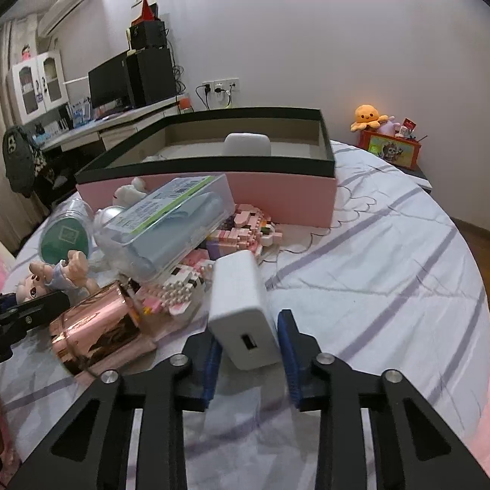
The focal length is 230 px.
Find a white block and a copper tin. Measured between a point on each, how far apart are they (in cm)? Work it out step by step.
White block: at (240, 320), depth ≈ 9.1 cm
Copper tin: at (102, 323), depth ≈ 9.7 cm
Offset across the image ≈ 7.1 cm
Depth offset = 9.7 - 9.1 = 0.6 cm
Distance = √(offset across the image² + depth offset²) = √(7.1² + 0.6²) = 7.1 cm
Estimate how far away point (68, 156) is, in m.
1.336
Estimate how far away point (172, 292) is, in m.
0.128
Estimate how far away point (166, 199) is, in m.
0.138
